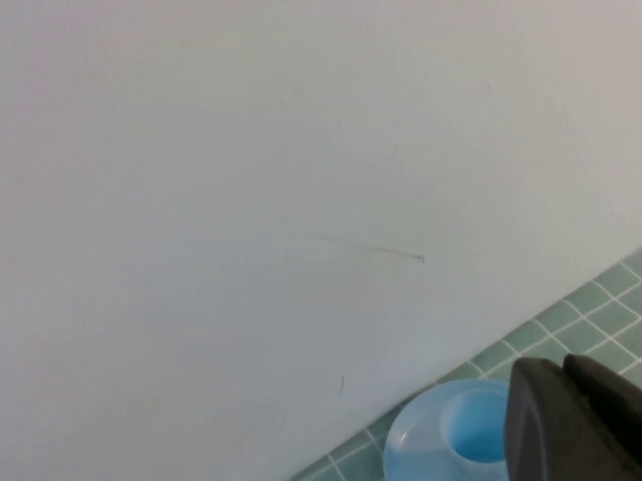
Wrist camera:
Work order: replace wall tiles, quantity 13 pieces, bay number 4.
Quick one: depth of the surface at (x=456, y=74), in m? Roughly is fine. Number only. -> 0.46
What distance separates the surface at (x=443, y=113) from the camera, in m? Roughly is fine. Number only. -> 0.48
Which is further off, the surface at (x=73, y=20) or the point near (x=476, y=441)? -> point near (x=476, y=441)
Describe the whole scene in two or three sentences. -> A large, plain white surface with a few small dark marks fills most of the view. Along its lower right edge is a grey-green tiled surface with pale grout lines. A light blue round object with a raised, hollow-looking middle sits near the bottom, partly hidden by dark gripper fingers.
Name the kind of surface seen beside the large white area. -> Grey-green square tiles with pale grout
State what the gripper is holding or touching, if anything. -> The dark fingers overlap the light blue round object in view, but it isn't clear whether they are touching or holding it.
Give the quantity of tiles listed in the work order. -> 13 pieces
